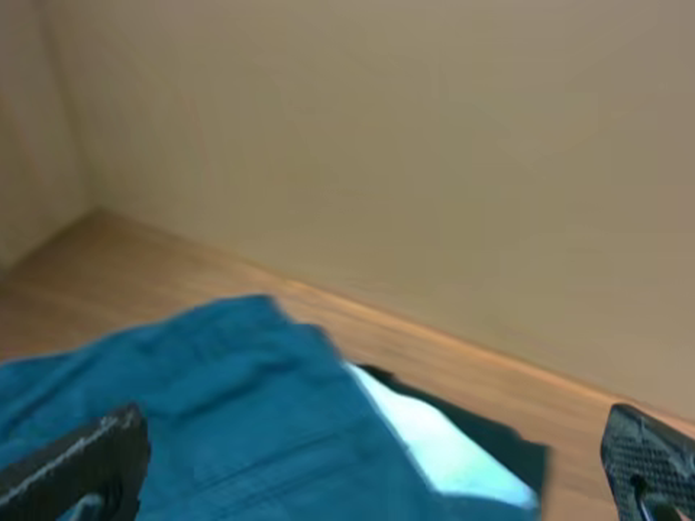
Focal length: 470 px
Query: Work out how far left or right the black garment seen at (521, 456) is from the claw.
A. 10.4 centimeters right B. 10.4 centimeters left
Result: A
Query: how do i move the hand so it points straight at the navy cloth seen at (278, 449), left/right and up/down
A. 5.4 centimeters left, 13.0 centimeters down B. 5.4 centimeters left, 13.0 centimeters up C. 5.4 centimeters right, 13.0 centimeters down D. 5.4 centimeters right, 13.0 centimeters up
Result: A
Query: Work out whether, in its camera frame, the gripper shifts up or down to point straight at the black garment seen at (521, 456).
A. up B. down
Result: B
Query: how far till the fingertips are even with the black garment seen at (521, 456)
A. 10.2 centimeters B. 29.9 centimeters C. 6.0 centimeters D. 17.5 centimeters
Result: D
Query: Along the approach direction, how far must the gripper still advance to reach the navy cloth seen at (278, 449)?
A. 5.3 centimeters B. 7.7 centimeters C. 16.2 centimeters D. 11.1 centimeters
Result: D
